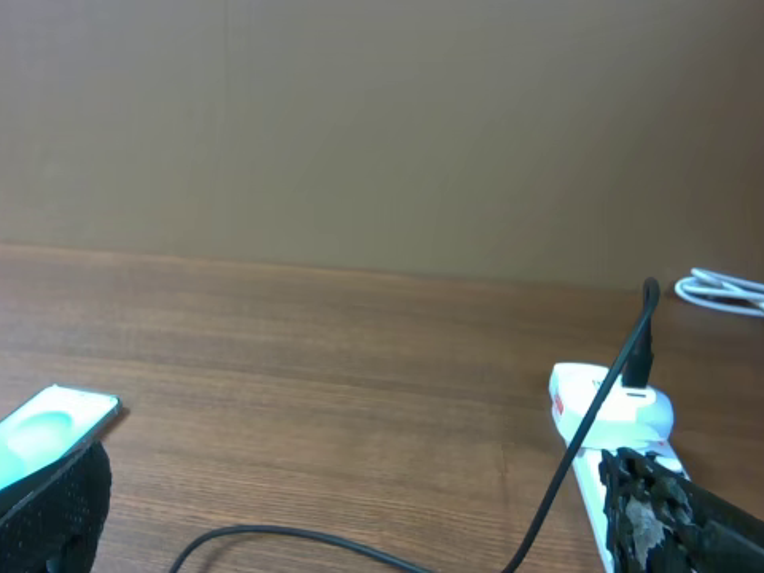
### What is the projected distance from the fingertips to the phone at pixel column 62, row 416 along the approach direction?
about 222 mm

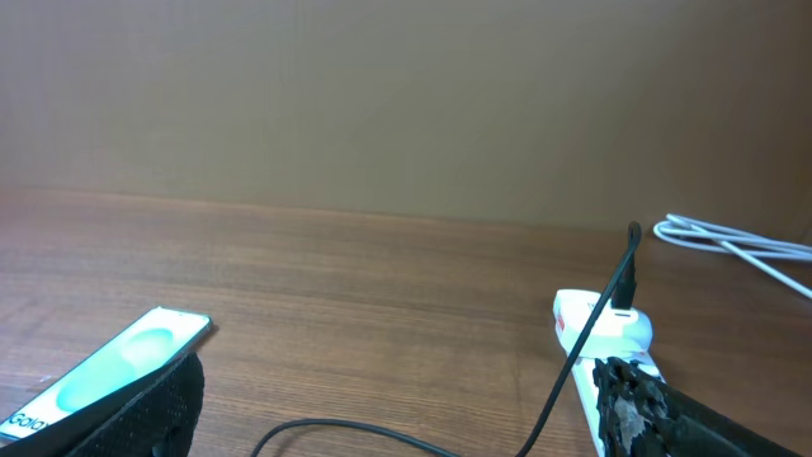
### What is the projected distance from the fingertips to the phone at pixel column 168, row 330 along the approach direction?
about 224 mm

